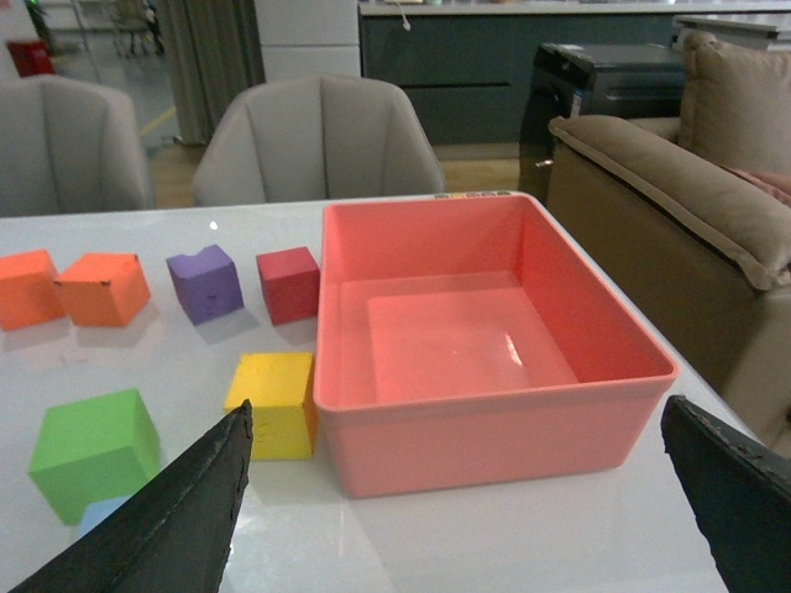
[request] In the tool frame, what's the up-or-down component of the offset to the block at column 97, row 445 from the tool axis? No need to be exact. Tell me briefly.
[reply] 18 centimeters down relative to the gripper axis.
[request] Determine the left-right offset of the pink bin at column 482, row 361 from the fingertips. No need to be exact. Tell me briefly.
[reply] Approximately 8 centimeters to the right.
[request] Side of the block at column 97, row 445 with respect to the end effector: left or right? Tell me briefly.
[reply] My answer: left.
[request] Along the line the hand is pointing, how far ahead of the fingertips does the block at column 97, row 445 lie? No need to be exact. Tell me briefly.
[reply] 16 centimeters forward.
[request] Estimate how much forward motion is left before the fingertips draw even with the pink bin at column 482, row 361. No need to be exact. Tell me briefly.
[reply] Roughly 33 centimeters ahead of the tips.
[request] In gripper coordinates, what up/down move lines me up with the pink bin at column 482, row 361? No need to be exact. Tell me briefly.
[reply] It's 23 centimeters down.
